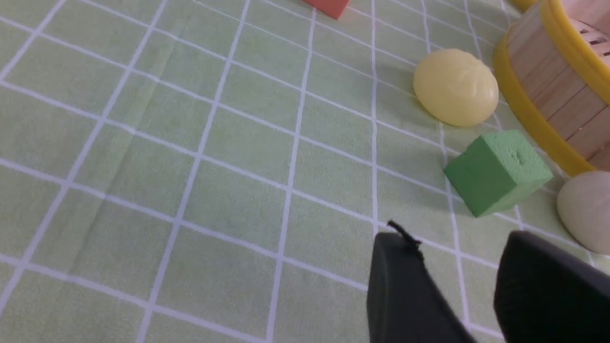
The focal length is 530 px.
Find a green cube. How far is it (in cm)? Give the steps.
Position in the image: (497, 172)
Opposite edges: (461, 197), (531, 146)
Size in the image = √((531 − 461)² + (197 − 146)²) = 87 px
Physical size ≈ 4.8 cm
Distance = focal length × physical size / size in the image = 530 × 4.8 / 87 = 29.2 cm
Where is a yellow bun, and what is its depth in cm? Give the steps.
Position in the image: (455, 87)
Opposite edges: (425, 56), (487, 118)
Size in the image = √((487 − 425)² + (118 − 56)²) = 88 px
Physical size ≈ 5.5 cm
Distance = focal length × physical size / size in the image = 530 × 5.5 / 88 = 33.1 cm
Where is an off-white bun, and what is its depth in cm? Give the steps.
Position in the image: (589, 212)
Opposite edges: (589, 171), (589, 249)
Size in the image = 249 − 171 = 78 px
Physical size ≈ 4.6 cm
Distance = focal length × physical size / size in the image = 530 × 4.6 / 78 = 31.3 cm
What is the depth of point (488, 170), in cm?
28.8
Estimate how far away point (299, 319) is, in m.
0.217
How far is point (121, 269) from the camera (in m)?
0.202
